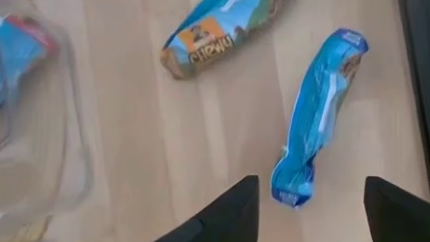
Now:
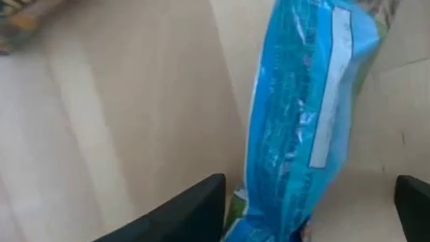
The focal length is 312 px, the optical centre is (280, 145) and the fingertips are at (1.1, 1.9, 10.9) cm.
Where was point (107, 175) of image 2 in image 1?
[217, 145]
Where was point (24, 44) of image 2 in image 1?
[191, 76]
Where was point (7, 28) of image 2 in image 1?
[192, 69]
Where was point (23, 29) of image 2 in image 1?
[196, 70]
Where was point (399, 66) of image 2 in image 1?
[357, 100]
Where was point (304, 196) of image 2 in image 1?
[314, 143]
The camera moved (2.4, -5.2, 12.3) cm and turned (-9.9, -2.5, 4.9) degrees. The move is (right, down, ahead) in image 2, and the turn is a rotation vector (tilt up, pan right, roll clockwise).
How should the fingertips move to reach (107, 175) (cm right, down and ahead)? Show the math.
Same point in image 1: (217, 145)
Lens distortion: small
With the camera's turn undone = (217, 145) rotated by (9.9, 2.5, -4.9) degrees = (228, 96)
Parallax in x = 228 - 107 = 121 px
Pixels from centre = 228 - 280 = -52 px
Depth = (focal length * move right - pixels from centre * move ahead) / parallax = (312 * 2.4 - (-52) * 12.3) / 121 = (748.8 - (-639.6)) / 121 = 1388.4 / 121 = 11.5 cm
Right of the camera = (x - centre x) * depth / focal length = (107 - 280) * 11.5 / 312 = -6.4 cm
Down from the camera = (y - centre y) * depth / focal length = (175 - 145) * 11.5 / 312 = 1.1 cm
Offset = (right, down, depth) - fingertips = (-6.4, 1.1, 11.5) - (1.1, 1.9, 10.9) = (-7.5, -0.8, 0.6) cm
Would the fingertips close on that exact spot? no
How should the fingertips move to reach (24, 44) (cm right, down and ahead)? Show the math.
Same point in image 1: (191, 76)
Lens distortion: small
With the camera's turn undone = (191, 76) rotated by (9.9, 2.5, -4.9) degrees = (193, 26)
Parallax in x = 193 - 24 = 169 px
Pixels from centre = 193 - 280 = -87 px
Depth = (focal length * move right - pixels from centre * move ahead) / parallax = (312 * 2.4 - (-87) * 12.3) / 169 = (748.8 - (-1070.1)) / 169 = 1818.9 / 169 = 10.8 cm
Right of the camera ~ -9.0 cm
Down from the camera ~ -3.6 cm
Offset = (right, down, depth) - fingertips = (-9.0, -3.6, 10.8) - (1.1, 1.9, 10.9) = (-10.1, -5.5, -0.1) cm
Would the fingertips close on that exact spot? no
